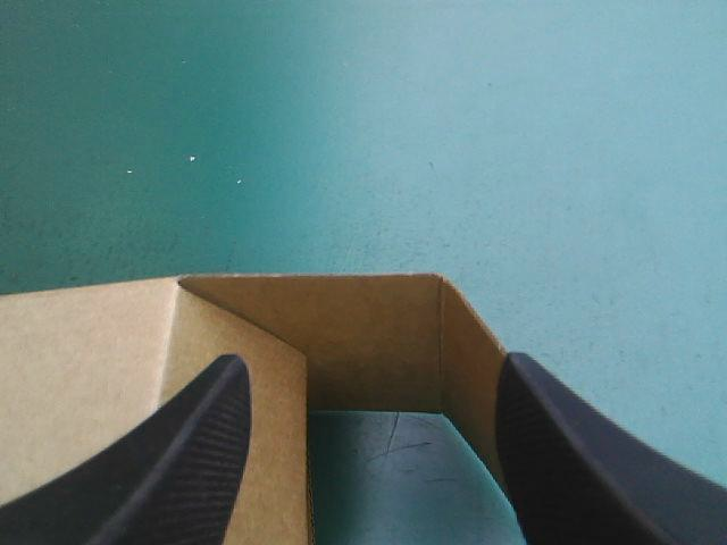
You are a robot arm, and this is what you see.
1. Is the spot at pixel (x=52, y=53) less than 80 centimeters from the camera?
yes
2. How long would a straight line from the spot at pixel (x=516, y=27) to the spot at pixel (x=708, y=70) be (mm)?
154
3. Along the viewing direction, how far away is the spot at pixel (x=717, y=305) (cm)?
37
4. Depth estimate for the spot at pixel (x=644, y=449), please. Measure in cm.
8
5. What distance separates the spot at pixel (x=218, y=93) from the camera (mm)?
484
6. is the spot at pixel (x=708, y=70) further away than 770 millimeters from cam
no
